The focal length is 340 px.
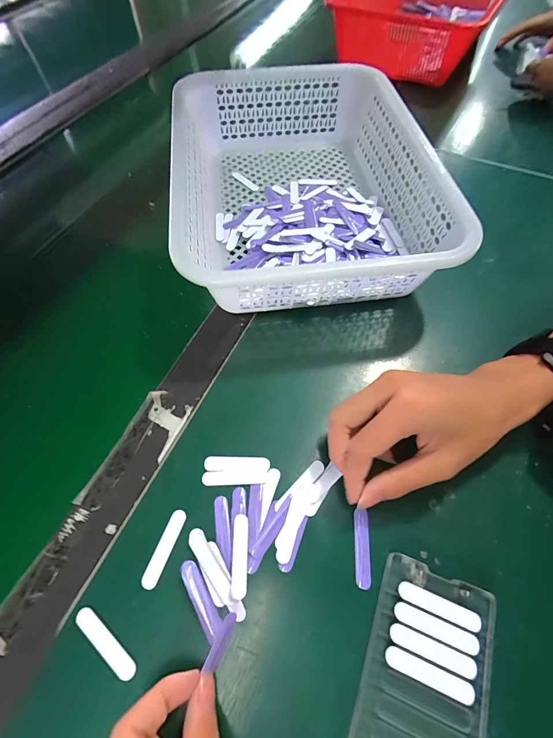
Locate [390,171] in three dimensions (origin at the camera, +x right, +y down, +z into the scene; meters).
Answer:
(0.138, -0.237, 0.403)

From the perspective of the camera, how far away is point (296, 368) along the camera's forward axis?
31.7 cm

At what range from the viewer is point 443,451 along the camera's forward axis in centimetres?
22.9

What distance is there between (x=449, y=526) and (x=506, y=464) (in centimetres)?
7.4

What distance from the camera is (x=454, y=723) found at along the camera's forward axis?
0.635 feet

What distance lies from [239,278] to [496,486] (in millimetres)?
257

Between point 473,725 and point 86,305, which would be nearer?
point 473,725

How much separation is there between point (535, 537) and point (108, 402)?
637mm

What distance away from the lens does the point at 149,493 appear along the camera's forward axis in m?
0.261

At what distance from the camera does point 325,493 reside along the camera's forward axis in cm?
25.8

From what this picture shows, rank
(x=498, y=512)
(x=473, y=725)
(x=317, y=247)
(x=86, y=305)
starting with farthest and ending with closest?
(x=86, y=305) > (x=317, y=247) > (x=498, y=512) > (x=473, y=725)

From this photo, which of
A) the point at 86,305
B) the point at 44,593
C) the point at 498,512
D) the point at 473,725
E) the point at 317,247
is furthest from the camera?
the point at 86,305

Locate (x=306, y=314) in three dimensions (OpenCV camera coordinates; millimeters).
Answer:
(31, -56, 343)

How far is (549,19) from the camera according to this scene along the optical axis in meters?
0.668

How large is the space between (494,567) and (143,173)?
60.3cm

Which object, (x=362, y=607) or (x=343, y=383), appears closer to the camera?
(x=362, y=607)

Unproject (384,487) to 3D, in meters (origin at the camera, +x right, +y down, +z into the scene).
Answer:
(0.074, 0.081, 0.234)

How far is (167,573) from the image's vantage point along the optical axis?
0.239m

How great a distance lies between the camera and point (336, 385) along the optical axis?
0.307m

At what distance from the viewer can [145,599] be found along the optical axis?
0.757 feet

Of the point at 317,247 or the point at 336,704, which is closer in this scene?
the point at 336,704

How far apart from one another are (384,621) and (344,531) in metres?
0.056

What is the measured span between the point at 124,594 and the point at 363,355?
269mm
